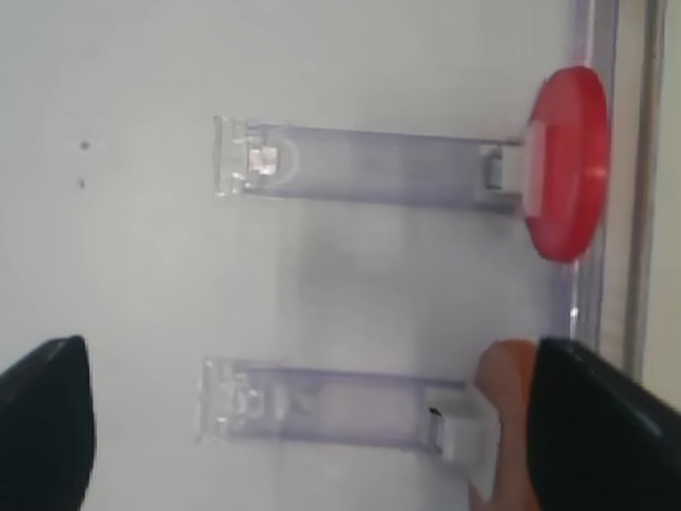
Does the point at [378, 213] sit beyond the 90 cm mark from the camera? Return a boolean.
Answer: false
Which is closest to the camera between the point at [99, 396] and the point at [555, 208]?
Answer: the point at [555, 208]
Distance of the point at [11, 253] from the lens?
Answer: about 35.3 cm
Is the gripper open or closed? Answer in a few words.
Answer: It is open
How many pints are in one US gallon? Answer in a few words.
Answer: Eight pints
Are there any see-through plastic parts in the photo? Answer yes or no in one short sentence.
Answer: Yes, there are clear plastic strips in view.
Depth reading at the spot at [572, 161]?
Answer: about 29.6 cm
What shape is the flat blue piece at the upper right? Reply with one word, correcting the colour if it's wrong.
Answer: Red
